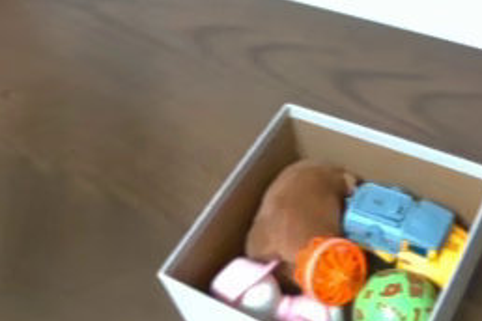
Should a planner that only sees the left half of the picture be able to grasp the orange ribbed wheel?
no
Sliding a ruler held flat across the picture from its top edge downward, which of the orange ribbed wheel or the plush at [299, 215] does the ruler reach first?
the plush
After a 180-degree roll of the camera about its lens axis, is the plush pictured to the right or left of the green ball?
right
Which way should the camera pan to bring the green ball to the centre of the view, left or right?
right
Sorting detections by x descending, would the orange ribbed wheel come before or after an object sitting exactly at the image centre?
before
